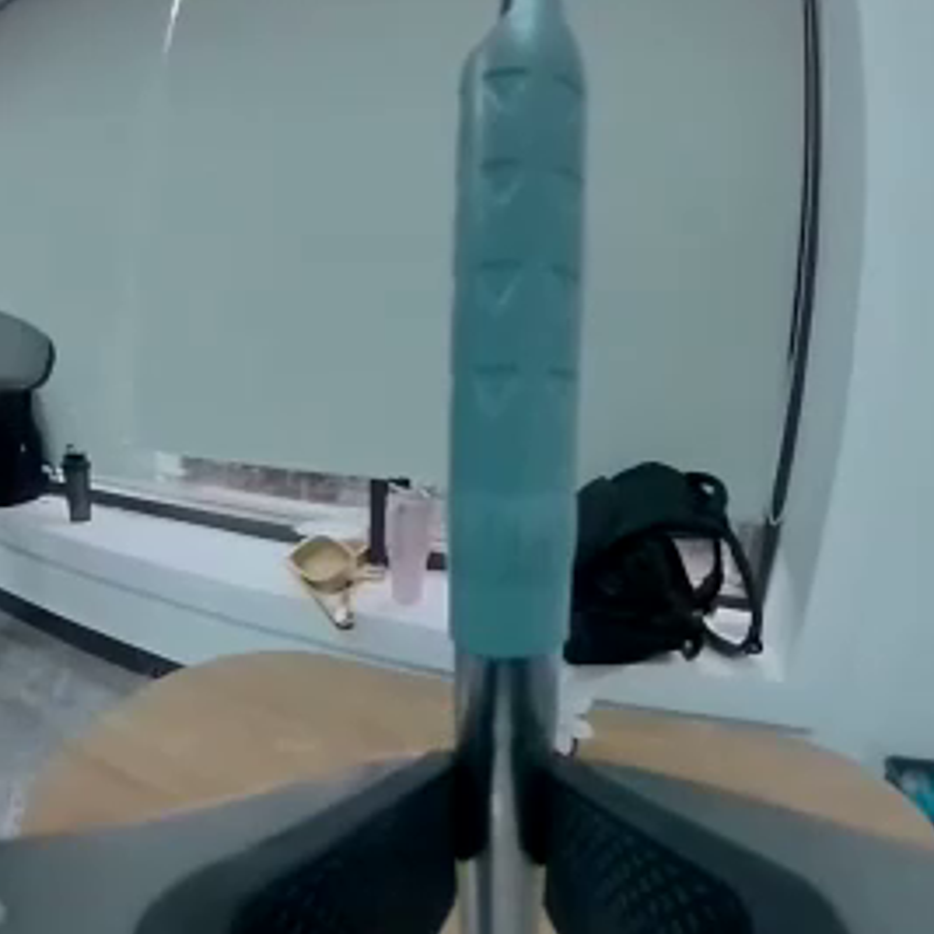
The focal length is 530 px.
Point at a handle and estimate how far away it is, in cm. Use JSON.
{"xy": [515, 292], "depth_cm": 7.8}
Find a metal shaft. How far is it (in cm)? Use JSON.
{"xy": [508, 704], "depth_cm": 9.3}
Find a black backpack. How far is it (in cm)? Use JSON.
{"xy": [641, 603], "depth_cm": 88.5}
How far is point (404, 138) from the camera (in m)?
1.031
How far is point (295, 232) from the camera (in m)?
1.136
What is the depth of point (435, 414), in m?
1.158
